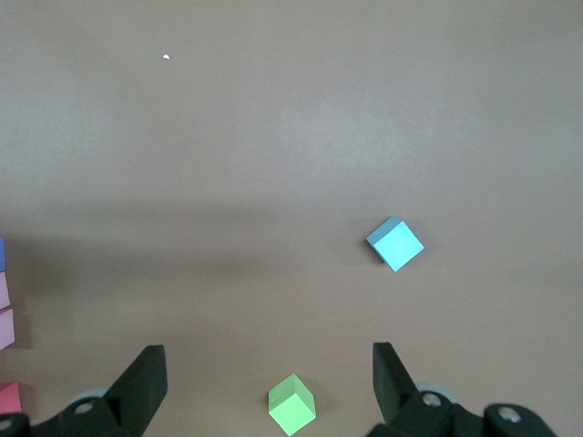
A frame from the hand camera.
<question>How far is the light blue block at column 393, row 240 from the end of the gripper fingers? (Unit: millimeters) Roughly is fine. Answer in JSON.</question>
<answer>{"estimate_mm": 431}</answer>
